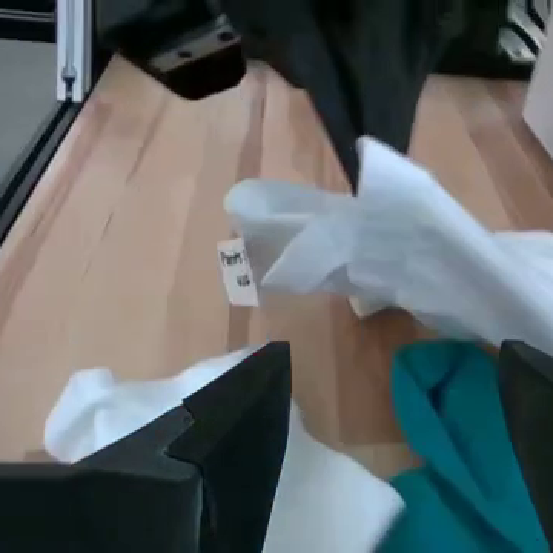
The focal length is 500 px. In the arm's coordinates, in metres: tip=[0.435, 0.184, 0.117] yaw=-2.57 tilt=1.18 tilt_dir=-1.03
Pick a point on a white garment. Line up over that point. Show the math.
White garment: pixel (337, 507)
Going straight down, the gripper lands at: (356, 527)
Gap right in the image ≈ -0.007 m
Gap up in the image ≈ 0.008 m
Image right, in the arm's axes = (cos(yaw), sin(yaw)) = (cos(-2.57), sin(-2.57)) = (-0.841, -0.541)
Image up, in the arm's axes = (-sin(yaw), cos(yaw)) = (0.541, -0.841)
Move = gap right · image right + gap up · image up = -0.007 · (-0.841, -0.541) + 0.008 · (0.541, -0.841) = (0.010, -0.003) m
Goal = tip + move = (0.435, 0.184) + (0.010, -0.003) = (0.445, 0.181) m
Length of the move = √(0.010² + (-0.003)²) = 0.010 m
Lined up before the move (within 0.02 m)? 0.010 < 0.02, so yes
